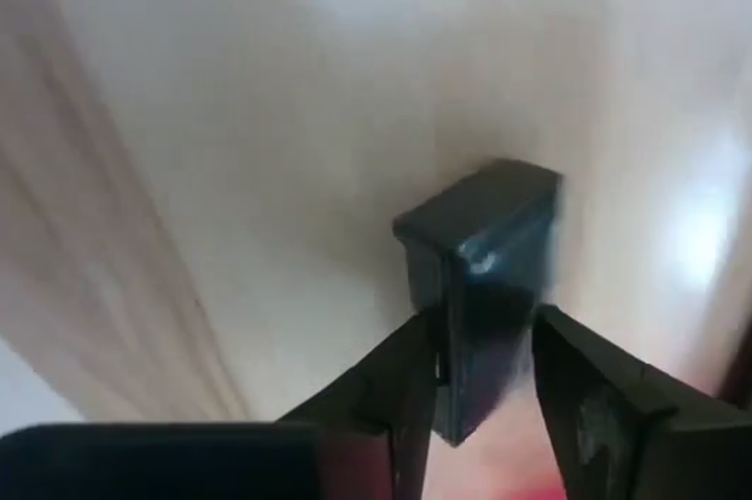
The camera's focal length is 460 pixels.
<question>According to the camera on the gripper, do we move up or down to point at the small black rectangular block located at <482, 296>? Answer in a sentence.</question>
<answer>The gripper, to aim squarely at the small black rectangular block located at <482, 296>, must move in the image up.</answer>
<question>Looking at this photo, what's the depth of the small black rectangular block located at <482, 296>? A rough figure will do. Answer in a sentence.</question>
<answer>The photo places the small black rectangular block located at <482, 296> at a depth of 4 in.</answer>
